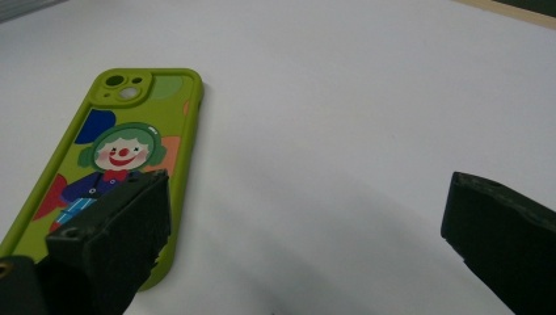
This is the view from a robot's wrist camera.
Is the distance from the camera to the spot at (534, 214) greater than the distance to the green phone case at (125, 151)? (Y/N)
N
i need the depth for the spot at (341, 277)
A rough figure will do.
approximately 13 centimeters
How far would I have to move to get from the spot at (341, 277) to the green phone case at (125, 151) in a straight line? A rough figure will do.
approximately 14 centimeters
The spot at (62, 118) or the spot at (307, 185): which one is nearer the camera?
the spot at (307, 185)
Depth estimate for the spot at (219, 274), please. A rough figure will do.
approximately 13 centimeters
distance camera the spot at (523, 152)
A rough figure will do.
approximately 18 centimeters
